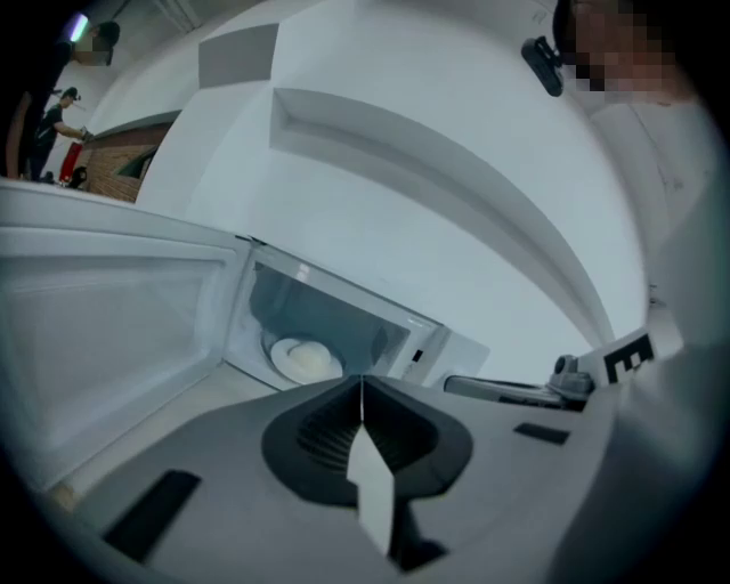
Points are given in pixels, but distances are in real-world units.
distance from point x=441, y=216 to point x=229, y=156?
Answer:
722mm
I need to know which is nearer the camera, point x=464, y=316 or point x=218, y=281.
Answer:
Point x=218, y=281
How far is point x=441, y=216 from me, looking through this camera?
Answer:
544mm
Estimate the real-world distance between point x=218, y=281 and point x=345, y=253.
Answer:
386mm
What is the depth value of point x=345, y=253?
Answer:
539mm
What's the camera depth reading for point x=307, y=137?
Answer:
489mm
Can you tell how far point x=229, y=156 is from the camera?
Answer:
364mm
